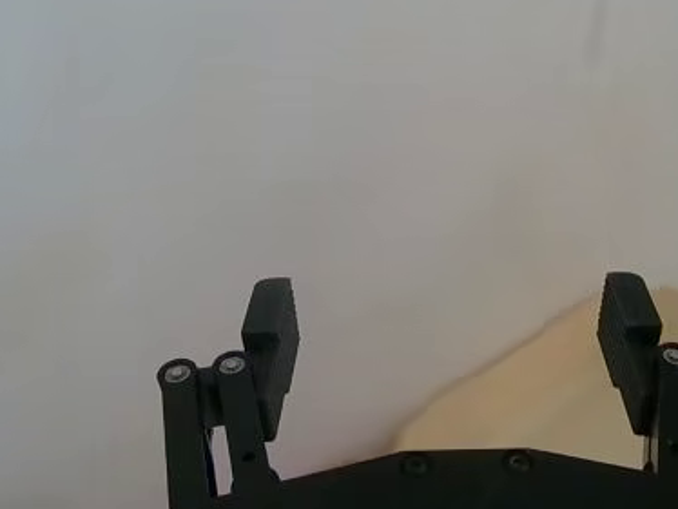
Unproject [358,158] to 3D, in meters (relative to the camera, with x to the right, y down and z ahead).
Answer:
(0.012, -0.055, 0.409)

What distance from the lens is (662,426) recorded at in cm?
13.7

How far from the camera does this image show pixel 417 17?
394 millimetres

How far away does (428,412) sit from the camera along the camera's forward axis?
537mm

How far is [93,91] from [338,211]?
0.154 meters

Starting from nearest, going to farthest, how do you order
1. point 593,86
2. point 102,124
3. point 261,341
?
point 261,341 → point 102,124 → point 593,86

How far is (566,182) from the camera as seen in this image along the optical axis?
542 mm

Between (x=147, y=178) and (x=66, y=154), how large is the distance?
0.038m

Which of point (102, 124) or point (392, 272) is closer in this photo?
point (102, 124)

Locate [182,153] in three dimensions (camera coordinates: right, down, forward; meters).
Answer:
(-0.072, -0.047, 0.341)

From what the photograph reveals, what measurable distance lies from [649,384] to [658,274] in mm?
616

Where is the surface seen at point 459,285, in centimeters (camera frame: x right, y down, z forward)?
(8.8, 2.2, 51.2)

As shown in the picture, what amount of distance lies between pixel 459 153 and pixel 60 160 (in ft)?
0.808

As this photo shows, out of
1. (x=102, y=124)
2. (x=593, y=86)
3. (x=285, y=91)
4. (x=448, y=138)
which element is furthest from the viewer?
(x=593, y=86)

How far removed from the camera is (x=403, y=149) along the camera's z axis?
1.406 feet

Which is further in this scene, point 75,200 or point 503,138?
point 503,138

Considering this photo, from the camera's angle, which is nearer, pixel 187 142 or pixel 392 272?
pixel 187 142

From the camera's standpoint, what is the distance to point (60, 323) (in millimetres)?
328

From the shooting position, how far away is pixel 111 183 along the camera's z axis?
1.062 feet

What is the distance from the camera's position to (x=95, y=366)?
1.136ft

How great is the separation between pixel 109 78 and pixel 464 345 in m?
0.334

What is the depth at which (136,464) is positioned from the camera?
1.251 ft

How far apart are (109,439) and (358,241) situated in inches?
6.74
